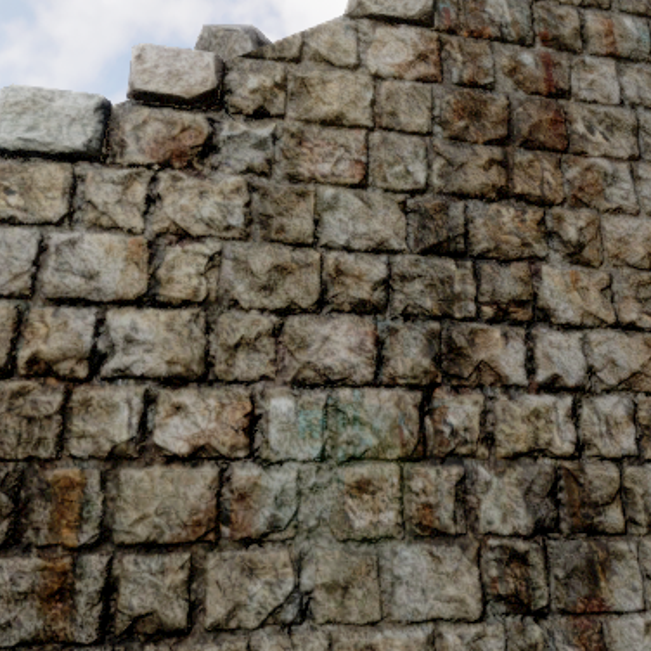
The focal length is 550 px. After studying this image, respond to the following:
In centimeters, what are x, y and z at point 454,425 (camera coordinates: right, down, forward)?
(88, 66, 387)

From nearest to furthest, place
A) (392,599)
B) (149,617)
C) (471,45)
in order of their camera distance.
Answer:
(149,617) < (392,599) < (471,45)

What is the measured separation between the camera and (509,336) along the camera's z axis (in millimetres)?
4037

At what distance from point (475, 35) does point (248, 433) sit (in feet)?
11.8

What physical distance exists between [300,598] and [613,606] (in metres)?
2.09

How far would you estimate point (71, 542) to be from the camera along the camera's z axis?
132 inches

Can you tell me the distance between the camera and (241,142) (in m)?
3.84

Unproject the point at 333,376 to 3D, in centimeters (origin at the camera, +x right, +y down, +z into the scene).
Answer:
(6, 32, 375)

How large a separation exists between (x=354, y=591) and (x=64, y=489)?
1.83 metres

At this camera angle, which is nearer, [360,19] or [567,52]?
[360,19]

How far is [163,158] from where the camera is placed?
3.72 meters

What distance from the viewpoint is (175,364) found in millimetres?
3571

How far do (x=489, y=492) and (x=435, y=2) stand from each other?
3.81 meters

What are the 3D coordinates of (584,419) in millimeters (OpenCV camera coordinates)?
(1860, 653, 4047)

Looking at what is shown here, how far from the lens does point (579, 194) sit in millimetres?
4299

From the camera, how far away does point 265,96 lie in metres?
3.92

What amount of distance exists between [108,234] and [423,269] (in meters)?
2.17

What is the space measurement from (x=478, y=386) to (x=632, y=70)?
10.3 ft

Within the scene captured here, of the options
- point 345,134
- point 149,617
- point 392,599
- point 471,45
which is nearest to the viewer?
point 149,617

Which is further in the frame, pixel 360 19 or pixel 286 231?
pixel 360 19

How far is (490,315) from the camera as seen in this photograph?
13.2 ft

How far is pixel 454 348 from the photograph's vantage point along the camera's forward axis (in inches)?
155

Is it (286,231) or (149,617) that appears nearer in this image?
(149,617)
